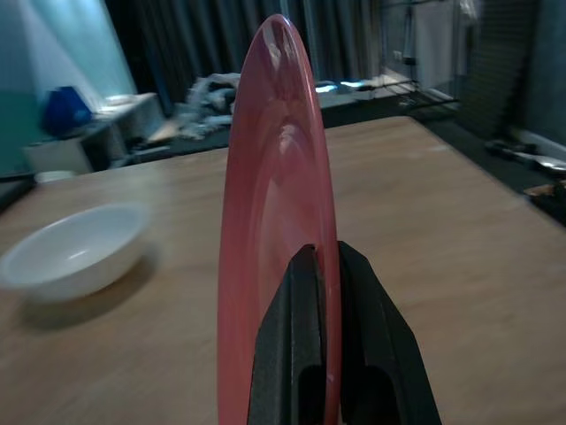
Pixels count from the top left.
(1) Next: pixel (426, 148) or pixel (265, 116), which is closer to the camera?
Solution: Pixel (265, 116).
(2) Which is at less depth: pixel (271, 222) or pixel (373, 314)?
Solution: Pixel (373, 314).
(3) Which lies at the greater depth: pixel (447, 264) or pixel (474, 340)?
Solution: Pixel (447, 264).
(4) Estimate the camera's range to pixel (447, 279).
Solution: 30 centimeters.
(5) Please give distance of pixel (447, 264) from pixel (426, 148).
Solution: 30 centimeters.
(6) How long would a straight line from pixel (265, 116) to pixel (447, 279) be?
Solution: 22 centimeters.
(7) What's the as-the-crow-flies distance from pixel (474, 340) to pixel (373, 314)?
Solution: 21 centimeters.
